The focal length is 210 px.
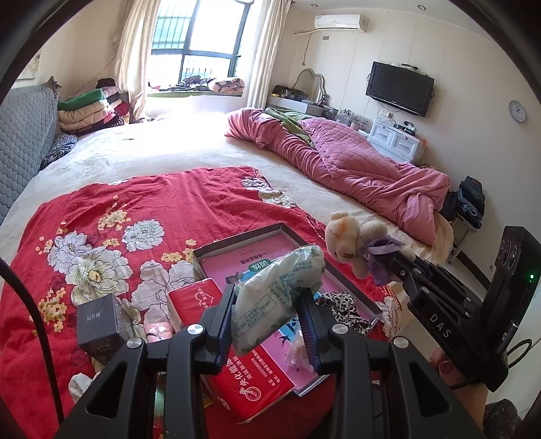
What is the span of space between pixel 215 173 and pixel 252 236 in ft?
1.18

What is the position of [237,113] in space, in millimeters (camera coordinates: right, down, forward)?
(-180, -705, 1037)

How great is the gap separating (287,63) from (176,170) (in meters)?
3.25

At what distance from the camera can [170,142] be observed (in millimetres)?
933

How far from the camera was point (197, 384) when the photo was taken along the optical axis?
5.5 cm

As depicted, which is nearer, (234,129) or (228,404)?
(228,404)

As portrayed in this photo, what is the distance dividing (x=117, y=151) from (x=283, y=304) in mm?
1132

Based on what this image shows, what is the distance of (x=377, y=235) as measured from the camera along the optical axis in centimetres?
17.1

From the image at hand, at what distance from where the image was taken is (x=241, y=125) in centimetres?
102.8

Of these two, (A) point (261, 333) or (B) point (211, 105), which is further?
(B) point (211, 105)

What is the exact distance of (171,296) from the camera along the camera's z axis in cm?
23.0

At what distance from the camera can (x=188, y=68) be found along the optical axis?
2.40 meters

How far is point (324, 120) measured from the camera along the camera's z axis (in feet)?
3.60

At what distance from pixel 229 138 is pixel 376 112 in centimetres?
196.9

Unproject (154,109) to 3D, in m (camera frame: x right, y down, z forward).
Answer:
(-1.481, -1.655, 2.028)

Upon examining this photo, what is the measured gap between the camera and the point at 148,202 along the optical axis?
1.673 ft
